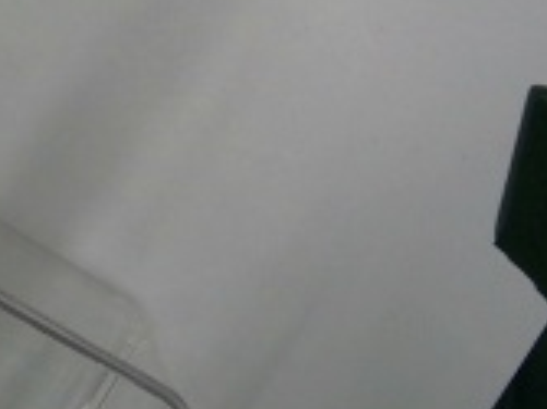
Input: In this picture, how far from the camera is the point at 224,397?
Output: Roughly 22.5 cm
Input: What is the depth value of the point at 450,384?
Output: Roughly 24.6 cm
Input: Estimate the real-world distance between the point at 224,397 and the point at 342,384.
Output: Roughly 3.8 cm
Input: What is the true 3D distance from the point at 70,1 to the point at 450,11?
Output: Roughly 11.6 cm
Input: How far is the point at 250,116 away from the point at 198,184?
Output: Roughly 2.6 cm
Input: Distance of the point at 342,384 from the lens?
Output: Roughly 23.5 cm
